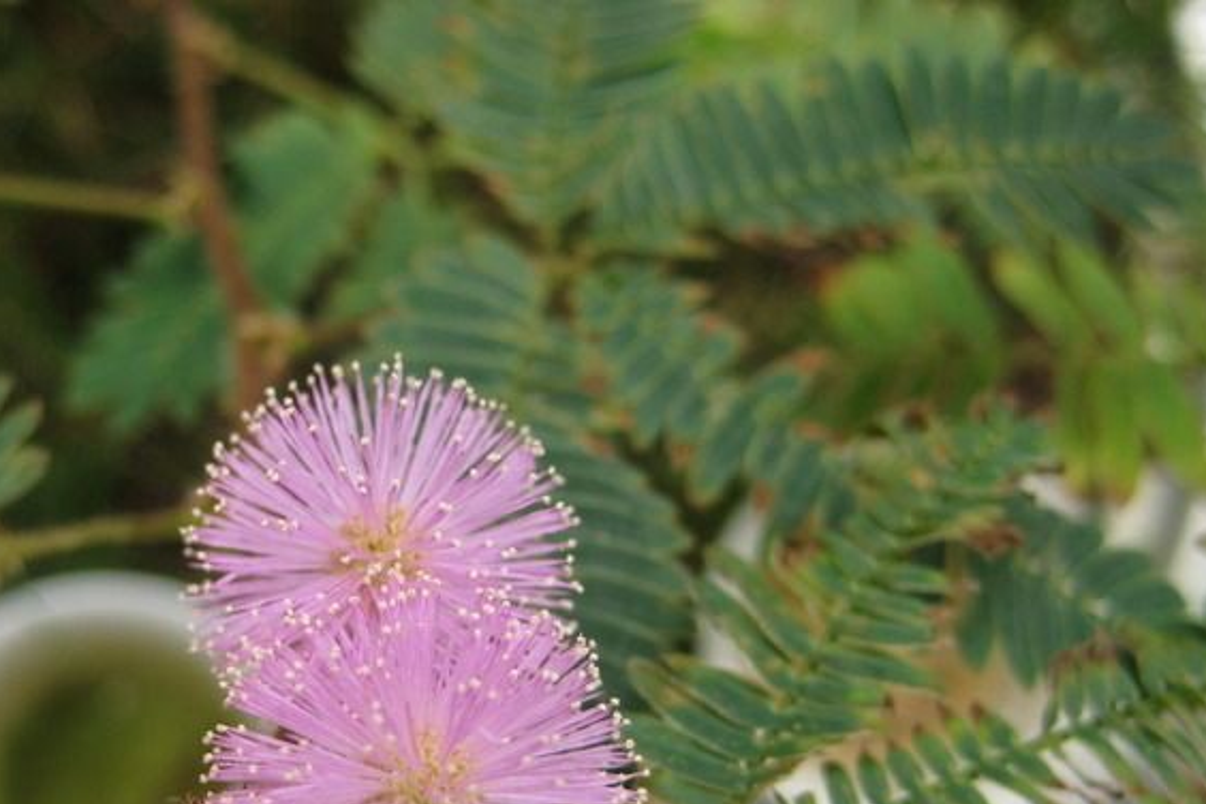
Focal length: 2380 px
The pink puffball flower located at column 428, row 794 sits 11.7 centimeters from the camera.
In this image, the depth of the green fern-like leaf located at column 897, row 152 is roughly 15.3 centimeters.
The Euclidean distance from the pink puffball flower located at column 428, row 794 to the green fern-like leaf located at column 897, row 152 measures 6.2 centimeters.
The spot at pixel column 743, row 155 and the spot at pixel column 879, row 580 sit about 3.8 centimeters from each other.
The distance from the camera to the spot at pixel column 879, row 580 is 12.9 centimeters.
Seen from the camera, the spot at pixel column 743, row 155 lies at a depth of 15.4 centimeters.
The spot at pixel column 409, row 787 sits 11.7 centimeters from the camera.
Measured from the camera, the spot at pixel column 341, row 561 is 12.2 centimeters away.
